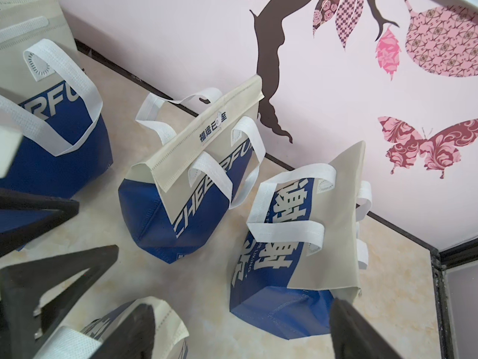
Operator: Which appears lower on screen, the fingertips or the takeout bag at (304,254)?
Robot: the fingertips
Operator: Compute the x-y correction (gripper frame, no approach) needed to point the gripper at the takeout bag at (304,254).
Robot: right: 72 millimetres and down: 126 millimetres
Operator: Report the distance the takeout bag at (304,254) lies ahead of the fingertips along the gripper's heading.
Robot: 166 millimetres
